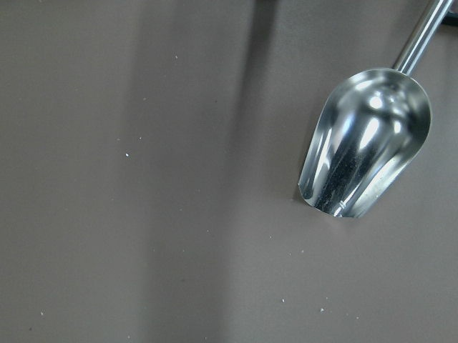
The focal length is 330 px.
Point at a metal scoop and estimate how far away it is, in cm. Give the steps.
Location: (365, 143)
Endpoints: (350, 77), (425, 140)
Size in pixels = √((425 − 350)² + (140 − 77)²) = 98 px
Actual size ≈ 9.0 cm
Distance = focal length × actual size ÷ size in pixels = 330 × 9.0 ÷ 98 = 30.3 cm
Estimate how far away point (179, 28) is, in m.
0.354
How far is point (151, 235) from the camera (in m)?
0.352
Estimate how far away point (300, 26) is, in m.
0.346
